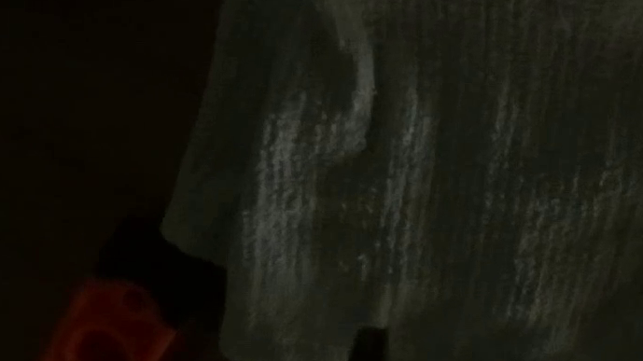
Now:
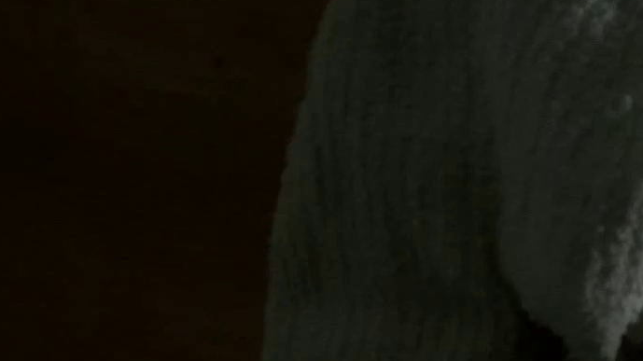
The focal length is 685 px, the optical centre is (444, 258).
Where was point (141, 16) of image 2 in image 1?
out of view
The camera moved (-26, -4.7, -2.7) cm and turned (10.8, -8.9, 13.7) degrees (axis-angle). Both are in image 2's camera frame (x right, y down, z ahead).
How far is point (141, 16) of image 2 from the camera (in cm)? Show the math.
In image 1: out of view, so can't triangulate
Depth ~ 31.3 cm
